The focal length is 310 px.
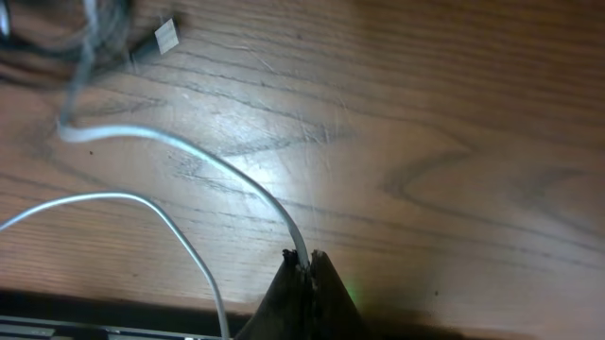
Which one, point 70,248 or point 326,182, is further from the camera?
point 70,248

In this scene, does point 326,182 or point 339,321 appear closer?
point 339,321

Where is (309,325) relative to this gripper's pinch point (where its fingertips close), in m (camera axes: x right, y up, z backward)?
(0.002, 0.003, 0.034)

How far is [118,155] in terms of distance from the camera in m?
0.198

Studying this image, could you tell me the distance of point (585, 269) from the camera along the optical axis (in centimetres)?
25.1

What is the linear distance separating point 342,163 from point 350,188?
0.021 metres

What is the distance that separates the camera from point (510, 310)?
0.920 ft

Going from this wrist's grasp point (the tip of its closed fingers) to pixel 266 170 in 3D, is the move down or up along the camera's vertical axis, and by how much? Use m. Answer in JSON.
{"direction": "up", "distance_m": 0.034}

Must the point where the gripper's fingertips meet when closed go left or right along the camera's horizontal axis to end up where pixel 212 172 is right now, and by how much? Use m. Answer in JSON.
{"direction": "left", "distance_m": 0.058}

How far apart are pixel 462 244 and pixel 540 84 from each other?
0.125m

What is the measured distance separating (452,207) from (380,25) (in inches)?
5.38

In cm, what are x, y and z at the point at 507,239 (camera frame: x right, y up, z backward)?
(16.0, -5.5, -23.5)

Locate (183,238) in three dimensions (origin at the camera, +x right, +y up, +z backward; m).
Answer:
(-0.089, -0.054, -0.236)

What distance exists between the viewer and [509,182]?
207 millimetres

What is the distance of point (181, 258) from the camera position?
24.8cm

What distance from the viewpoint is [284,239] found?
0.775ft

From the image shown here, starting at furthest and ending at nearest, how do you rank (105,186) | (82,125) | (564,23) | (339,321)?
(105,186), (82,125), (564,23), (339,321)

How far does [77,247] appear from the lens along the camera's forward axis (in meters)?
0.243

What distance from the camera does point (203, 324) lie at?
0.963ft

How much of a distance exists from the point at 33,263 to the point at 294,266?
27.8 centimetres

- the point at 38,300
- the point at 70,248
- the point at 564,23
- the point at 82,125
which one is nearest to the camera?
the point at 564,23

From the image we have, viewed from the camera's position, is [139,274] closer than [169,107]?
No

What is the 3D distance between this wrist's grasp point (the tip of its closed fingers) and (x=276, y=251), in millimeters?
152

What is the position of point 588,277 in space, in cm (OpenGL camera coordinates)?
(24.3, -9.1, -25.6)

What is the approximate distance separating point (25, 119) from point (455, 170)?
0.895ft

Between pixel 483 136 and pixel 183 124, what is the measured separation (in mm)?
185

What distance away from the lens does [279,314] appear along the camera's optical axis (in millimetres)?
64
